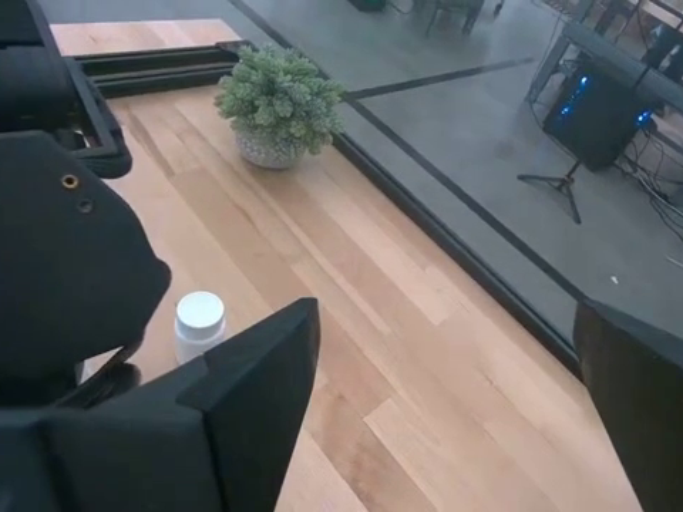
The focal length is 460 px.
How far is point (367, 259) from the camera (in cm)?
58.0
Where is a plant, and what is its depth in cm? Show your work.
Location: (278, 100)
Edges: (231, 75), (341, 124)
Size in pixels = √((341 - 231)² + (124 - 75)²) = 120 px
True size ≈ 13.6 cm
Depth = focal length · true size / size in pixels = 460 · 13.6 / 120 = 52.1 cm
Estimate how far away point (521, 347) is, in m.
0.564
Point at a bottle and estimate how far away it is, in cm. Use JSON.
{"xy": [201, 307], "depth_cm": 37.6}
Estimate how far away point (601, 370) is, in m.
0.093
